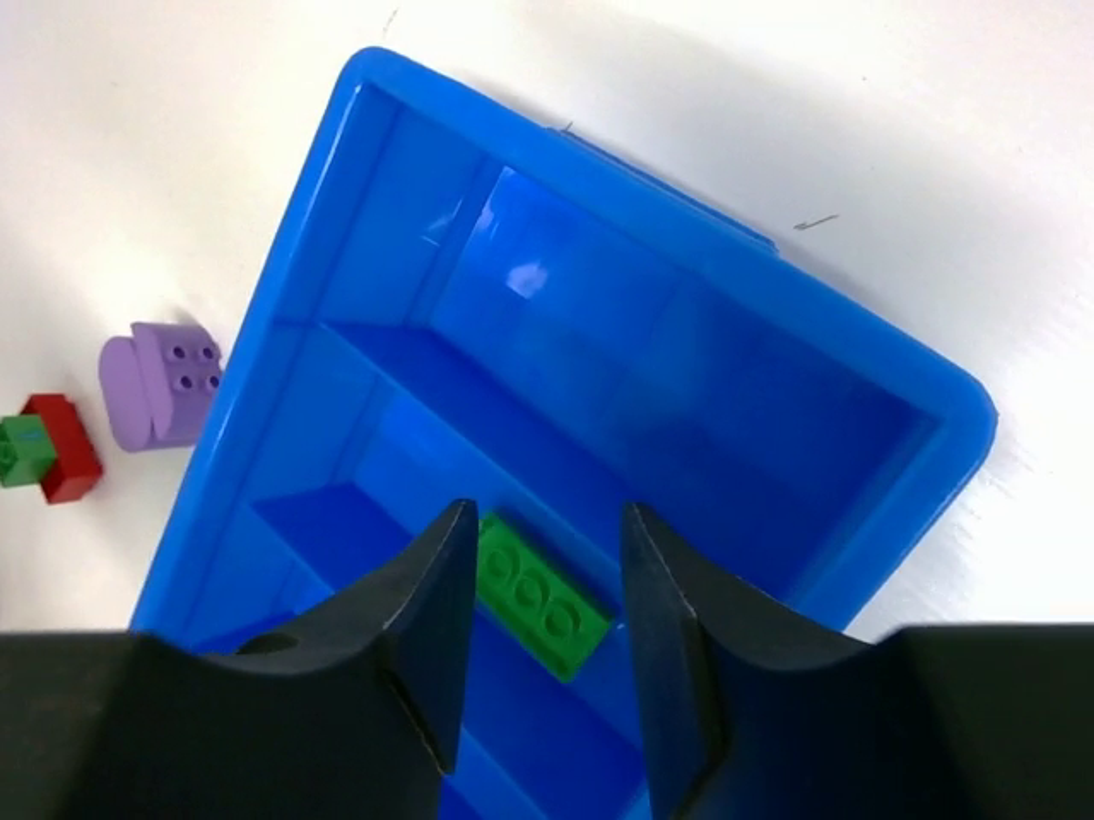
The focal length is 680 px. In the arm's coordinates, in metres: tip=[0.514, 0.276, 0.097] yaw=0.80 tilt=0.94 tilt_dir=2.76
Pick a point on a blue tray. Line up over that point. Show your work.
Blue tray: at (496, 316)
Spot straight below the gripper: (682, 475)
Gap right in the picture ≈ -0.076 m
Gap up in the picture ≈ 0.061 m
Picture right, in the arm's axes = (cos(yaw), sin(yaw)) = (cos(0.80), sin(0.80)) = (0.697, 0.717)
Picture up, in the arm's axes = (-sin(yaw), cos(yaw)) = (-0.717, 0.697)
Move = gap right × picture right + gap up × picture up = -0.076 × (0.697, 0.717) + 0.061 × (-0.717, 0.697) = (-0.097, -0.012) m
New position = tip + move = (0.514, 0.276) + (-0.097, -0.012) = (0.417, 0.264) m
Length of the move = √((-0.097)² + (-0.012)²) = 0.098 m
Lined up to begin with (within 0.02 m)? 0.098 ≥ 0.02, so no
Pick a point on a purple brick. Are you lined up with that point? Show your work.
Purple brick: at (161, 374)
Spot straight below the gripper: (682, 475)
Gap right in the picture ≈ -0.261 m
Gap up in the picture ≈ 0.043 m
Picture right, in the arm's axes = (cos(yaw), sin(yaw)) = (cos(0.80), sin(0.80)) = (0.697, 0.717)
Picture up, in the arm's axes = (-sin(yaw), cos(yaw)) = (-0.717, 0.697)
Move = gap right × picture right + gap up × picture up = -0.261 × (0.697, 0.717) + 0.043 × (-0.717, 0.697) = (-0.213, -0.157) m
New position = tip + move = (0.514, 0.276) + (-0.213, -0.157) = (0.301, 0.119) m
Length of the move = √((-0.213)² + (-0.157)²) = 0.265 m
Lined up (within 0.02 m)? 0.265 ≥ 0.02, so no
